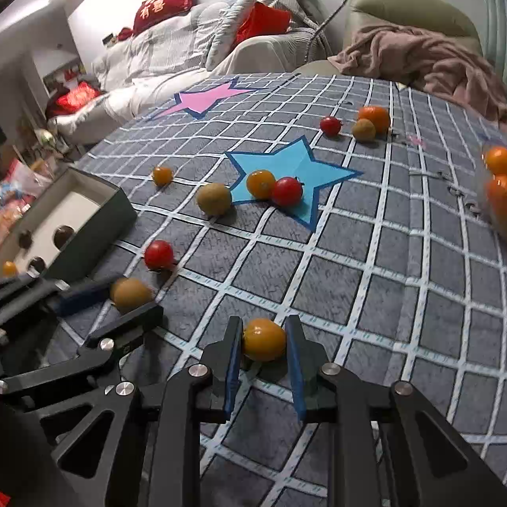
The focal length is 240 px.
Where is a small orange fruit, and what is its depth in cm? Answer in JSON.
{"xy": [260, 181], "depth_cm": 17.5}
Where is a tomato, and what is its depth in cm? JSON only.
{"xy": [287, 190], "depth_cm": 16.9}
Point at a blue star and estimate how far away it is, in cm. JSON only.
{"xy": [295, 160], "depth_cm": 21.3}
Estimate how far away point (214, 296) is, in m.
0.146
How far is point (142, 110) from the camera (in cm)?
106.1
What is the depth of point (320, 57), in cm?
81.1
